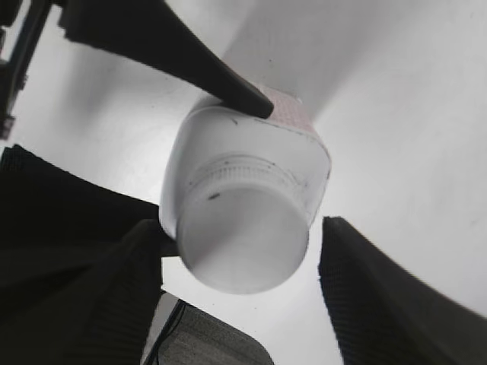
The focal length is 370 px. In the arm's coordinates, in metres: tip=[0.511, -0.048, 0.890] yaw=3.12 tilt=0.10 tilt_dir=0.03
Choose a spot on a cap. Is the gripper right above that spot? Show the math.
Cap: pixel (242, 236)
Spot straight below the gripper: (241, 247)
Gap right in the picture: about 0.001 m
Gap up in the picture: about 0.013 m
Picture right, in the arm's axes = (cos(yaw), sin(yaw)) = (cos(3.12), sin(3.12)) = (-1.000, 0.022)
Picture up, in the arm's axes = (-sin(yaw), cos(yaw)) = (-0.022, -1.000)
Move = gap right * picture right + gap up * picture up = 0.001 * (-1.000, 0.022) + 0.013 * (-0.022, -1.000) = (-0.001, -0.013) m
Goal = tip + move = (0.511, -0.048) + (-0.001, -0.013) = (0.510, -0.061) m
Distance to move = sqrt((-0.001)^2 + (-0.013)^2) = 0.013 m
Lined up (within 0.02 m)? 0.013 < 0.02, so yes
